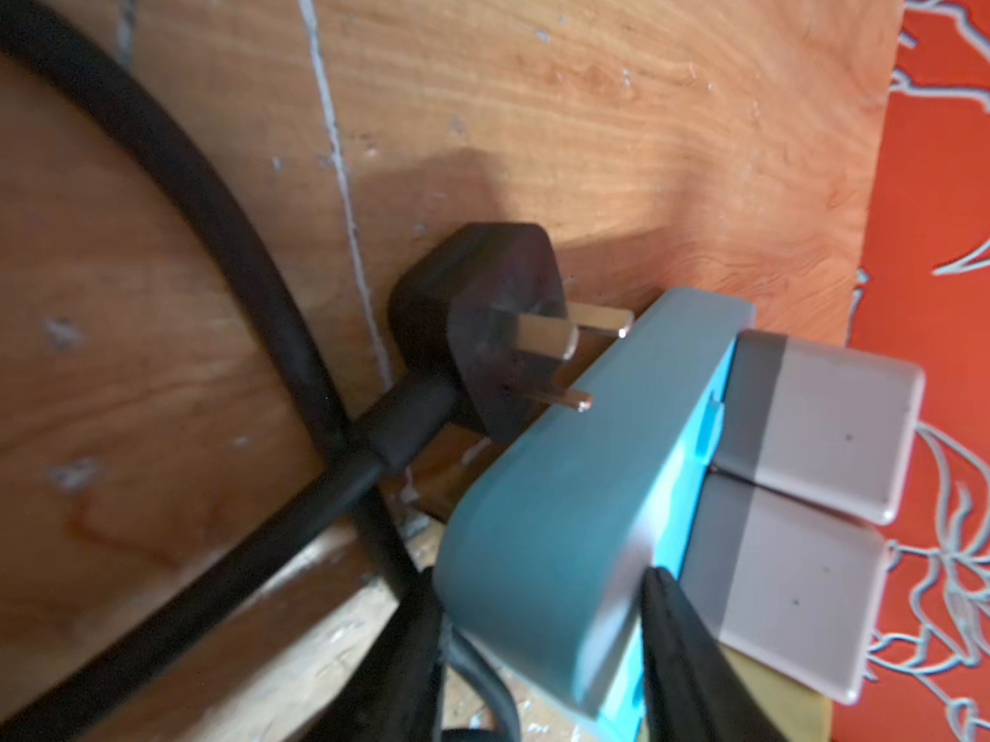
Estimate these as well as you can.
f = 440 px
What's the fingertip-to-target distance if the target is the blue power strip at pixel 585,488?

2.9 cm, roughly.

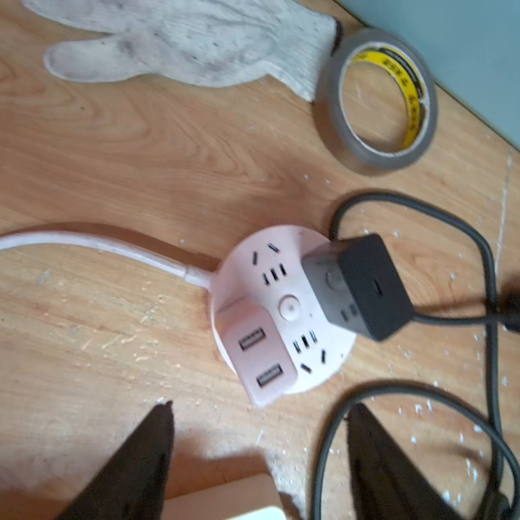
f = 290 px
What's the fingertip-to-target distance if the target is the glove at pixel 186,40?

21.6 cm, roughly.

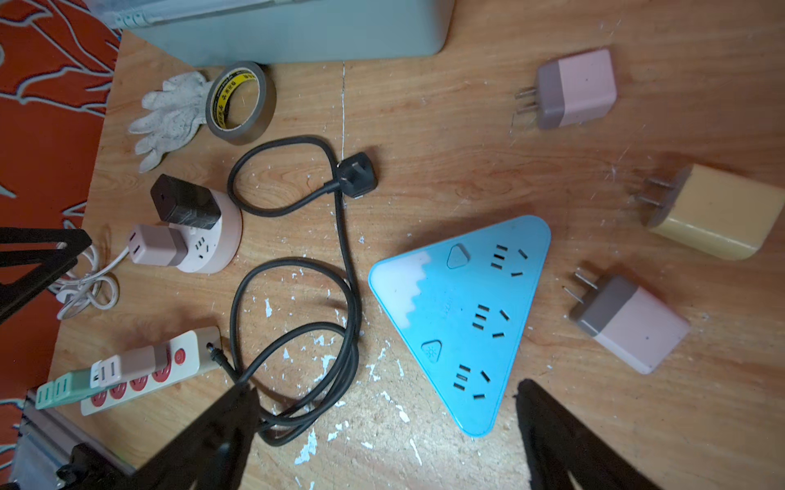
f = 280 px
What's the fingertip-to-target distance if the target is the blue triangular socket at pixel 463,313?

11.8 cm, roughly.

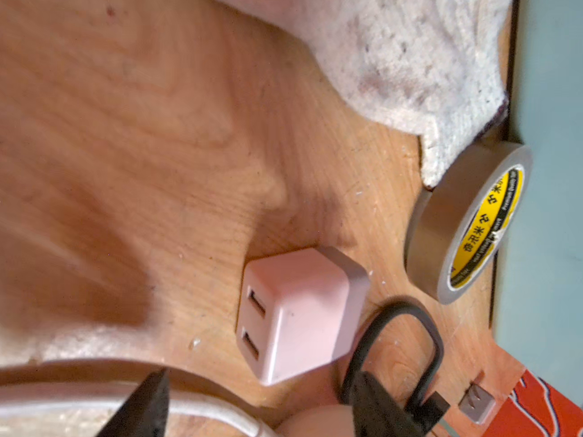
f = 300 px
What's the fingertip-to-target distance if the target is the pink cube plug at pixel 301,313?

2.7 cm, roughly.

